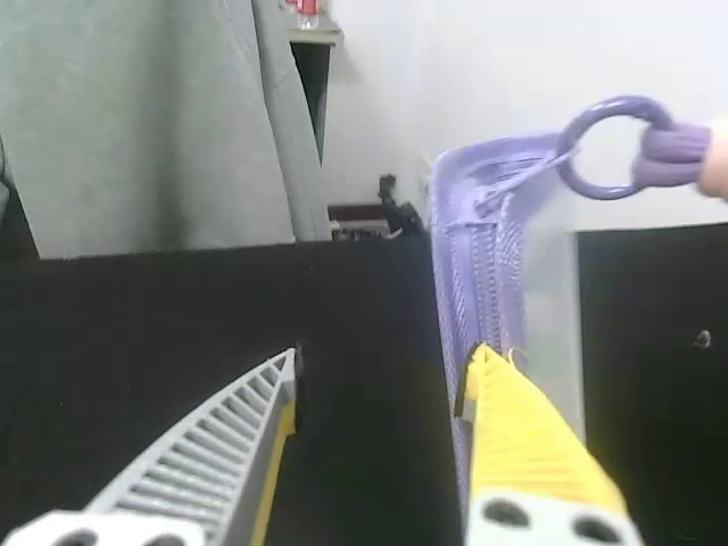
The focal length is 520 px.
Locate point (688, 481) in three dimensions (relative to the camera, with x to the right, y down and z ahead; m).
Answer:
(0.211, 0.135, 0.323)

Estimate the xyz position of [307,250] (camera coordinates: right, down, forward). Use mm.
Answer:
(-43, -15, 490)

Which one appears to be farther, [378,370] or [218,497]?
[378,370]

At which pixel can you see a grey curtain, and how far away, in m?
[138,114], 0.584 m

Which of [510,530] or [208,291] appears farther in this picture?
[208,291]

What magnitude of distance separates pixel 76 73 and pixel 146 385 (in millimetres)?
370

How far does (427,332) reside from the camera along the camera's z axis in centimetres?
41.5

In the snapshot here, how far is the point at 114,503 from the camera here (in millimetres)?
78

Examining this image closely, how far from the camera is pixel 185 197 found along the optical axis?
2.178 ft

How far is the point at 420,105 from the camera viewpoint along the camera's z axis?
1.503 meters

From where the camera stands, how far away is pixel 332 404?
0.344 metres

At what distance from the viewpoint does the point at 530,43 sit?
106.2 centimetres

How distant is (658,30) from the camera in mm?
793

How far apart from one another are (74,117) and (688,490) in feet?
2.067

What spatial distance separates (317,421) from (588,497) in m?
0.263

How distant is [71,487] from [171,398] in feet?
0.241

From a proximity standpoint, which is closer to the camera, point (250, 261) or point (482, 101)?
point (250, 261)

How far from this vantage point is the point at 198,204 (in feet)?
2.191
